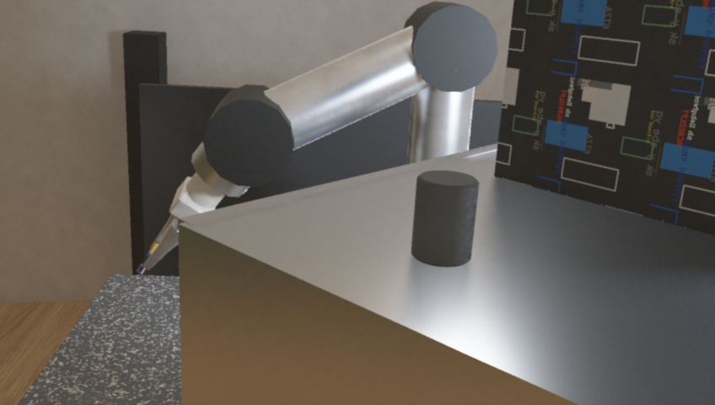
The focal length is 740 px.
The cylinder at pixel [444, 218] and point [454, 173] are 1.0 inches apart.
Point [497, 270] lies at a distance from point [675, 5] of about 6.5 inches.
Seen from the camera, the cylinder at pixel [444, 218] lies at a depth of 11.8 inches.
